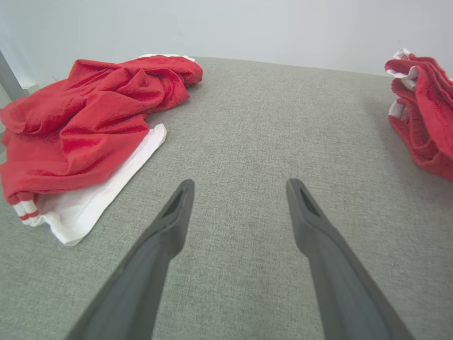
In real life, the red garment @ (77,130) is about 22 cm long.
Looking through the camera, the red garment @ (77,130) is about 20 cm away.
